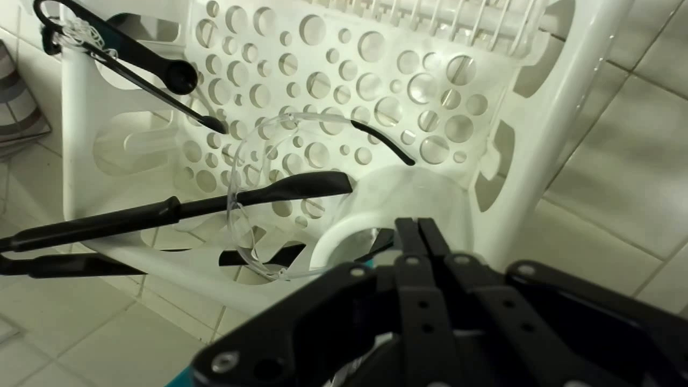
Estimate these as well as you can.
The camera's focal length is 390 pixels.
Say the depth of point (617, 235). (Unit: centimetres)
32.4
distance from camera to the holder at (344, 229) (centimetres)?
27.7
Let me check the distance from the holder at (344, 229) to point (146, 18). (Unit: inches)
10.0
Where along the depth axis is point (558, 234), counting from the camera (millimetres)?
337
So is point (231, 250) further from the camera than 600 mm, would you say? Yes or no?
no
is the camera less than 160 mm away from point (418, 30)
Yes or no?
no
